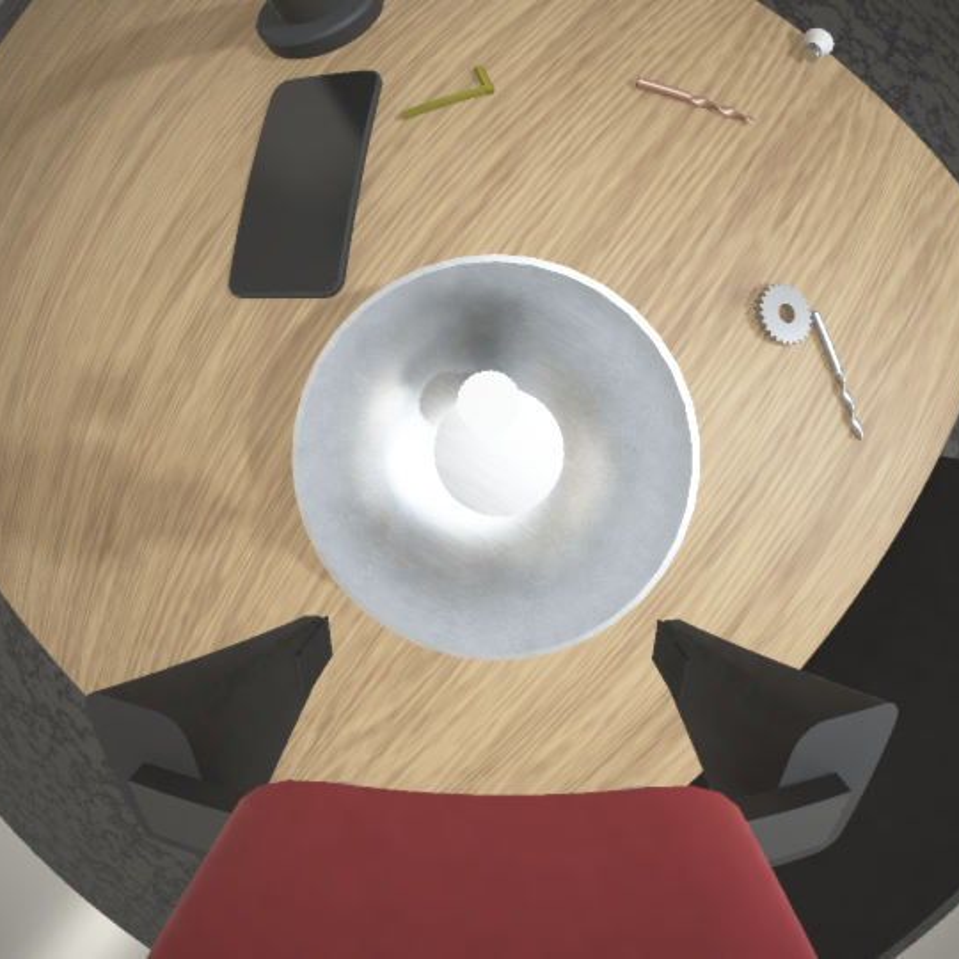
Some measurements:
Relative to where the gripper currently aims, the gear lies 6 inches right and 4 inches up.
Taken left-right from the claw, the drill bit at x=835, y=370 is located 8 inches right.
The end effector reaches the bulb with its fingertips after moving 9 inches right, 13 inches up and 5 inches forward.
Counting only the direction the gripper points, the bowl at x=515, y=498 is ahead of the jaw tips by 5 inches.
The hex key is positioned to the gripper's left.
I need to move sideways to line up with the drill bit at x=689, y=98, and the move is 5 inches right.
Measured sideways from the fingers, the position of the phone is 4 inches left.
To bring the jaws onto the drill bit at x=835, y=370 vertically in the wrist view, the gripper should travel 3 inches up.
